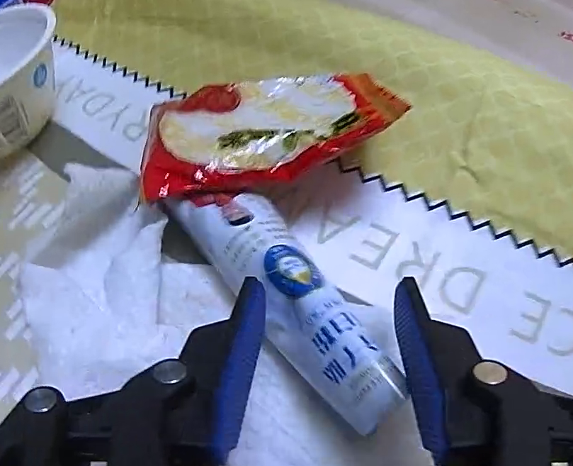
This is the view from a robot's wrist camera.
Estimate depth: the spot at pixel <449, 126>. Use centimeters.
roughly 17.8 cm
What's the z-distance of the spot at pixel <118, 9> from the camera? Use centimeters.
roughly 24.9 cm
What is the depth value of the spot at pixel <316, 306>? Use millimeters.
roughly 118 mm
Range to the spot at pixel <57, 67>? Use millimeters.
roughly 230 mm
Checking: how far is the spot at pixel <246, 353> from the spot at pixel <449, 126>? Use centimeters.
roughly 13.6 cm
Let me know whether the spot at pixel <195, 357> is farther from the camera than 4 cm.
yep
